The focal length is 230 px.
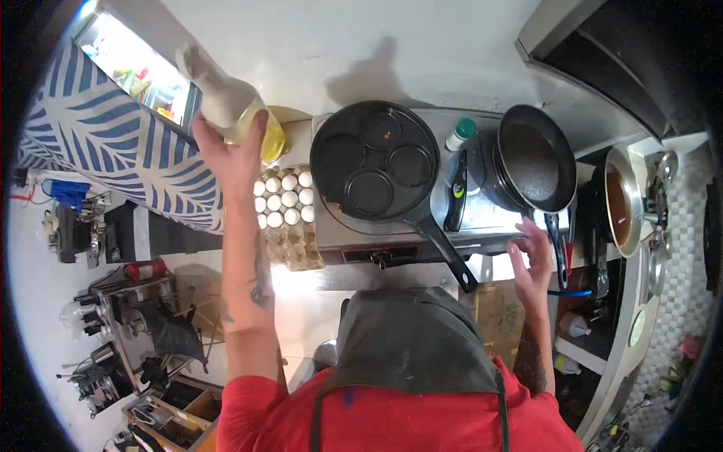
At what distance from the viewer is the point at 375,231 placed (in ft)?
1.572

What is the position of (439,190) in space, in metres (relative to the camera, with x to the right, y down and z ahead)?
(0.167, -0.106, 0.506)

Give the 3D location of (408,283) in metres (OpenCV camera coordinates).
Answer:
(0.126, 0.139, 0.680)

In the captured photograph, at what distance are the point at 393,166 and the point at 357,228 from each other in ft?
0.491

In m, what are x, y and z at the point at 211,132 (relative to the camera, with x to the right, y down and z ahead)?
(-0.188, -0.126, 0.217)

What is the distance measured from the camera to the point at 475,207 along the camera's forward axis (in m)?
0.500

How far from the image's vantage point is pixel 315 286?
135.4 cm

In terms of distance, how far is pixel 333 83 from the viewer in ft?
1.607

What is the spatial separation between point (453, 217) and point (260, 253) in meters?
0.397

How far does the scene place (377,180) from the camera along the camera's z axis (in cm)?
47.3

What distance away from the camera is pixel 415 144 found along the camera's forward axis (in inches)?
18.60

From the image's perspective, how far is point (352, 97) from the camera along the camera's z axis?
1.842 feet

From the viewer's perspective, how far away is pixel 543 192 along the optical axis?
1.548ft

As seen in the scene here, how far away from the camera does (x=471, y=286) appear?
41.9 centimetres
